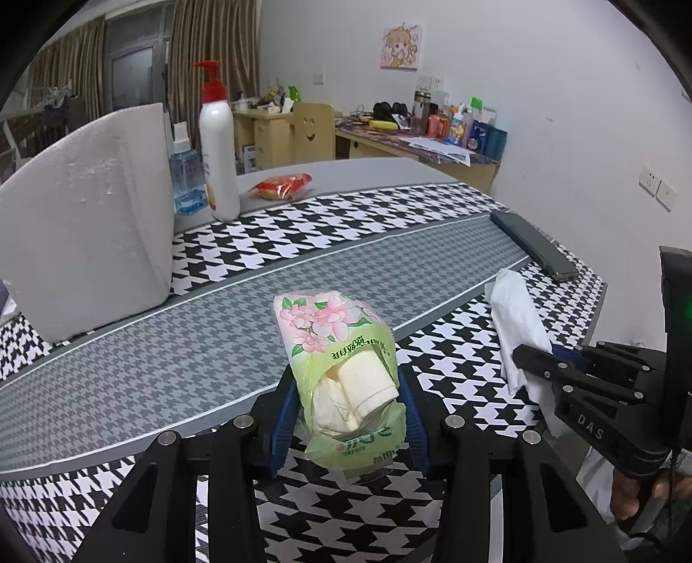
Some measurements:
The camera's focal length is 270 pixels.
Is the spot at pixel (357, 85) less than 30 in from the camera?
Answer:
no
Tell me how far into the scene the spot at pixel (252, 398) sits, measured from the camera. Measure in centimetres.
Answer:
14.5 cm
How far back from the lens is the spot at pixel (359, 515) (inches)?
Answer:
4.0 in
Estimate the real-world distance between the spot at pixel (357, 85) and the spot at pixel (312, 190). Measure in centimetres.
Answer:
163.4 cm
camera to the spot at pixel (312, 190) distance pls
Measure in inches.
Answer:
14.4 in
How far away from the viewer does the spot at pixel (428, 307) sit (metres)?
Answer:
0.214 m
